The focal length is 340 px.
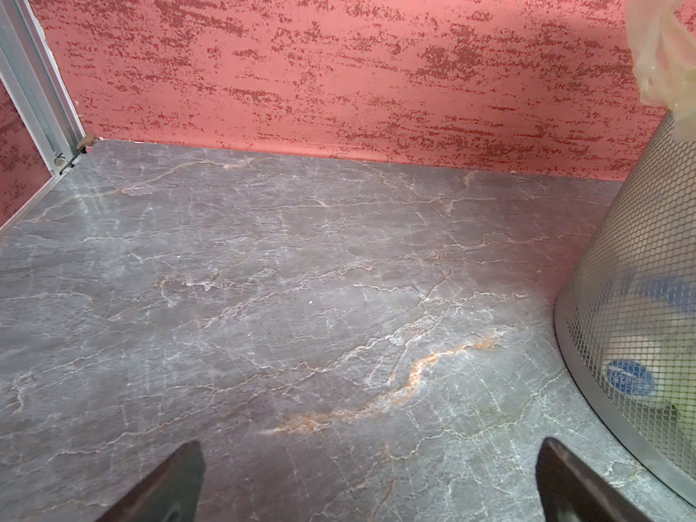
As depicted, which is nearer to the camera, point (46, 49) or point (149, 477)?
point (149, 477)

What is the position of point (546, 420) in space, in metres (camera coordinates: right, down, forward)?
(0.126, 0.095, 0.203)

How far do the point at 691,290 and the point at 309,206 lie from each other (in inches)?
11.24

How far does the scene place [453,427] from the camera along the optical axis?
19.7 centimetres

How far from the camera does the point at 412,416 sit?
200mm

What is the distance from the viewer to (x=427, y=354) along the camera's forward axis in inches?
9.10

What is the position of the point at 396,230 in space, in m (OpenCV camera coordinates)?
(0.049, -0.028, 0.326)

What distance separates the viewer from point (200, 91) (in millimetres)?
391

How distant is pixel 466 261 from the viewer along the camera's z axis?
0.992ft

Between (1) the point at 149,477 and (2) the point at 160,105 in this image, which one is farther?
(2) the point at 160,105

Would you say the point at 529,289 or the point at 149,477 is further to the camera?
the point at 529,289

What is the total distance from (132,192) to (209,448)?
0.248 meters

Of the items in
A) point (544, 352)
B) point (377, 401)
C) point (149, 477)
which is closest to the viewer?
point (149, 477)

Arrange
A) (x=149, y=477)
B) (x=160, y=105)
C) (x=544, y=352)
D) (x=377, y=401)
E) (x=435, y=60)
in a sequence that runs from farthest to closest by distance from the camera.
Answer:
(x=160, y=105)
(x=435, y=60)
(x=544, y=352)
(x=377, y=401)
(x=149, y=477)

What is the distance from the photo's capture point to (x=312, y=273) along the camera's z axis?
0.275 m

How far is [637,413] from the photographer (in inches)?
7.49

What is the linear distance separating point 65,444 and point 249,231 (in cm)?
17.7

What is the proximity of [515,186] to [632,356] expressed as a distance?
0.266m

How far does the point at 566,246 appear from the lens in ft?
1.086

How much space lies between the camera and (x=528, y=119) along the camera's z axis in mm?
418

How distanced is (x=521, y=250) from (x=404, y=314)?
153 millimetres

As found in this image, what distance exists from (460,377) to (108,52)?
1.466ft

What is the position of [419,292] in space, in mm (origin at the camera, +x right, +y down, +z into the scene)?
(59, 24, 271)
